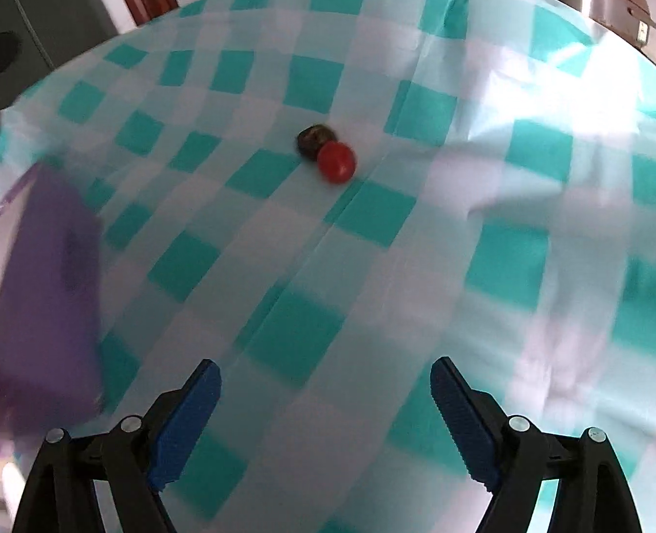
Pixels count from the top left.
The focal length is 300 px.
- the spot at pixel x=350, y=141 range from camera: 10.4 inches
- the spot at pixel x=515, y=217 z-depth: 7.5 inches
- depth at the spot at pixel x=460, y=517: 4.5 inches
- the spot at pixel x=112, y=209 depth estimate: 11.4 inches
- the spot at pixel x=350, y=141 ↔ the spot at pixel x=112, y=209 distance: 11.1 inches
- camera depth of the spot at pixel x=409, y=96: 9.3 inches
- the spot at pixel x=274, y=170 camera depth: 10.6 inches
